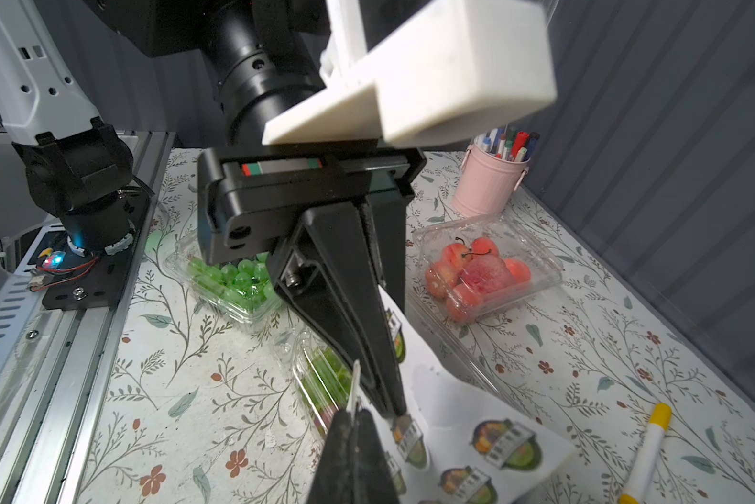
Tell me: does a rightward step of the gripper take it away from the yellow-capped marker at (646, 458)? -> No
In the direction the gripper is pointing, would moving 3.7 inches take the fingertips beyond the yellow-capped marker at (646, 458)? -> No
